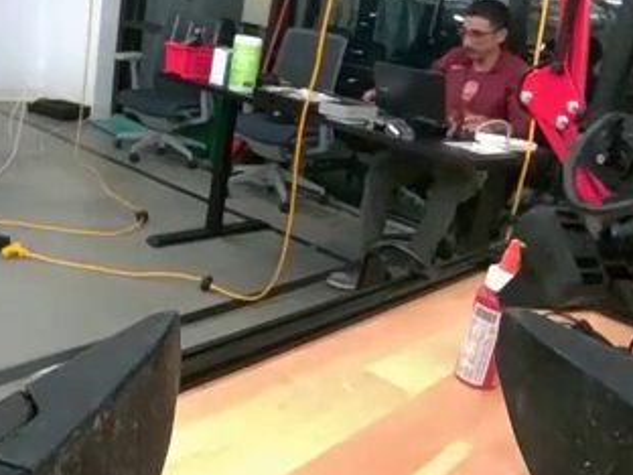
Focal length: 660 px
The extra depth of pixel x=240, y=70 over pixel x=540, y=226 is 2.08 metres.
From the camera's viewpoint, the closer of pixel x=189, y=224 and pixel x=114, y=325 is pixel x=114, y=325.
From where the picture was taken, pixel x=173, y=350 is about 0.10 metres away.
